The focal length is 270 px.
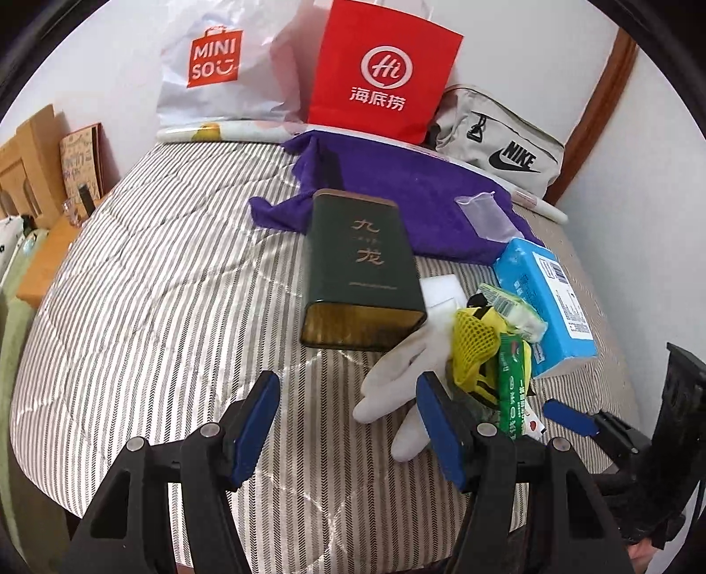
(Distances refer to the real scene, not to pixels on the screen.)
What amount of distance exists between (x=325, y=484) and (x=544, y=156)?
701mm

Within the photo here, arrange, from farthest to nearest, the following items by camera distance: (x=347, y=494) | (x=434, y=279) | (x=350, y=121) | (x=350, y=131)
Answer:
(x=350, y=121) → (x=350, y=131) → (x=434, y=279) → (x=347, y=494)

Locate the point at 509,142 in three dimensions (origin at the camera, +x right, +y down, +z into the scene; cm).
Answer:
(31.7, -30.1, 43.1)

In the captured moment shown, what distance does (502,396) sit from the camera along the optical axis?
163mm

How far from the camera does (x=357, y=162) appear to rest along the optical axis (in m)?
0.39

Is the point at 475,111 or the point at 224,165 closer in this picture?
the point at 224,165

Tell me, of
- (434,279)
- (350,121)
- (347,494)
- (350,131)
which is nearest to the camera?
(347,494)

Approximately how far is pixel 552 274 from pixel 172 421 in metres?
0.39

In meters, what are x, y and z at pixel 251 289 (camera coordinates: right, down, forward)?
(-0.087, 0.001, 0.222)

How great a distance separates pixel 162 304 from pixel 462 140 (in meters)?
0.55

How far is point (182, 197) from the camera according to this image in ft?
0.89

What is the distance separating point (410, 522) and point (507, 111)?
2.176 ft

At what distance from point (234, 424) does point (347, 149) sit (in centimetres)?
40.1

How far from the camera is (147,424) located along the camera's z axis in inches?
5.19

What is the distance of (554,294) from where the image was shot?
0.23 m

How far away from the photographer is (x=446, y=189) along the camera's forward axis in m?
0.41

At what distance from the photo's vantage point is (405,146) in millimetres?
404

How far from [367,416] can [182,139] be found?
0.47 m

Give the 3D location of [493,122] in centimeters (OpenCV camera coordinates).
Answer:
(28.1, -33.6, 42.0)

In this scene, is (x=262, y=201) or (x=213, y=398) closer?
(x=213, y=398)

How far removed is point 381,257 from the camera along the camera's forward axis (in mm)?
187

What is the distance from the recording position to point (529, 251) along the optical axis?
27.0 cm

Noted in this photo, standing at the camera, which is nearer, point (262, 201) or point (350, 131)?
point (262, 201)
